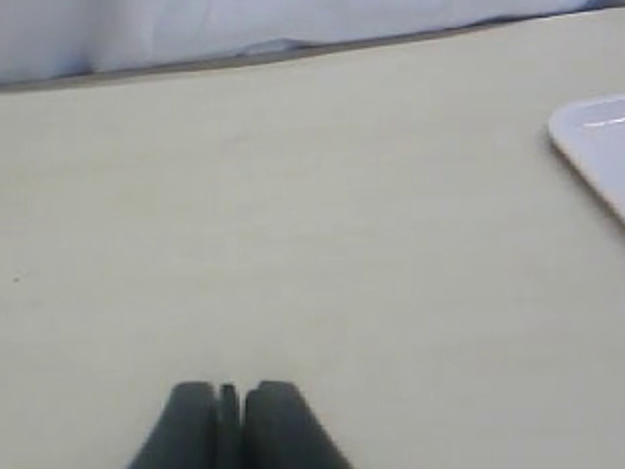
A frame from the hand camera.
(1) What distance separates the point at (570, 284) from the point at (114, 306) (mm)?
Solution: Roughly 205 millimeters.
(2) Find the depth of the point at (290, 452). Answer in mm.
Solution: Maybe 99 millimeters.
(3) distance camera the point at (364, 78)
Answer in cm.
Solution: Estimated at 63.1 centimeters.
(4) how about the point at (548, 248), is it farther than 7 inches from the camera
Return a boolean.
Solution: True
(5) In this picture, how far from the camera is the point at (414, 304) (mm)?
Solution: Roughly 435 millimeters.
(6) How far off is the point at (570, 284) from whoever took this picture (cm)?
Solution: That's 43.6 centimeters.
